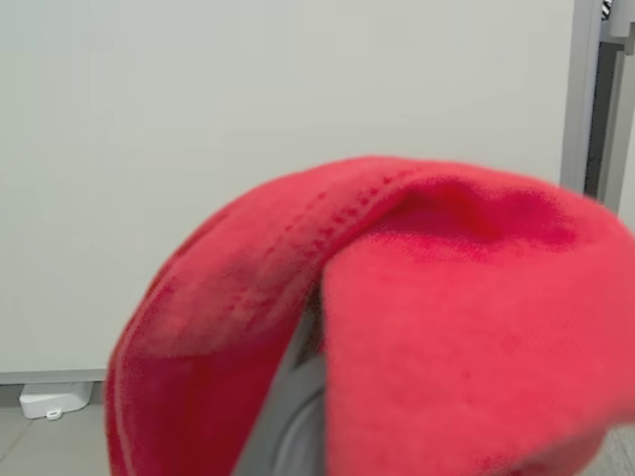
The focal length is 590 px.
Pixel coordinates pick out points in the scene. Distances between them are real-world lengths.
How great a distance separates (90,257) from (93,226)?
0.150ft

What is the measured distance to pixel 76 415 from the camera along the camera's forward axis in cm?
89.6

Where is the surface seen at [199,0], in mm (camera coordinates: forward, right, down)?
(628, -122, -247)

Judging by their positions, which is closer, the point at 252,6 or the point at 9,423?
the point at 252,6

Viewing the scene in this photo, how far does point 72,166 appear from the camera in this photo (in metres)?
0.726

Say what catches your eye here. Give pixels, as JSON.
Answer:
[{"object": "cloth", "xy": [472, 302]}]

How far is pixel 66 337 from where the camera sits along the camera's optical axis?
84.3 cm

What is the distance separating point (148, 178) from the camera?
0.723 meters

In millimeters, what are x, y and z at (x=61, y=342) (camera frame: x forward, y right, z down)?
(848, -357, 147)

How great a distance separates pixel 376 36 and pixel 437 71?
7.6 cm

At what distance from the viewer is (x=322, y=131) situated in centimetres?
67.6

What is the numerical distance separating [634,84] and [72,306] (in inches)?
29.56

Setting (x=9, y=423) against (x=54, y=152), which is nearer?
(x=54, y=152)

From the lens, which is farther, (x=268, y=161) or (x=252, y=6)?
(x=268, y=161)

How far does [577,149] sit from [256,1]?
1.286 ft

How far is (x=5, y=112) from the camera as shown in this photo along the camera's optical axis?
2.306 feet

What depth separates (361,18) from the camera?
0.618 m

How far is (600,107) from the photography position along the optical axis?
64.0 centimetres
